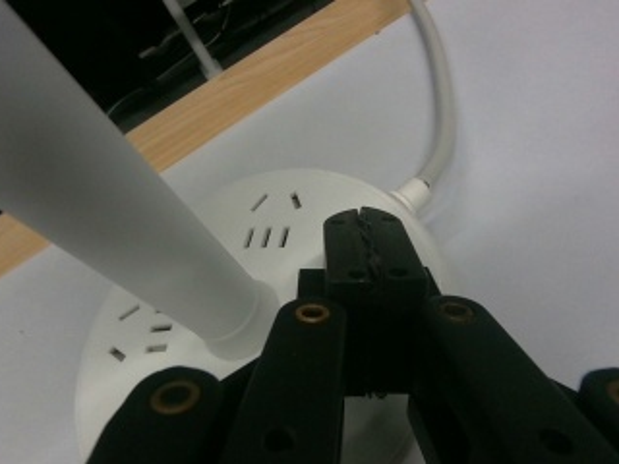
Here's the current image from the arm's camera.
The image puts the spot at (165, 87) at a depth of 163.7 cm.
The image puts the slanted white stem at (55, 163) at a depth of 6.3 cm.
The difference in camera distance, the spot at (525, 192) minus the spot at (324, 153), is -4.6 cm.
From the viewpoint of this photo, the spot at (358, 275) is 7.9 cm away.
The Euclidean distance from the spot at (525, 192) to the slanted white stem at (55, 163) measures 14.0 cm.
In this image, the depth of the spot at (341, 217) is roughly 10.1 cm.
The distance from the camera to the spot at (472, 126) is 17.0 cm.
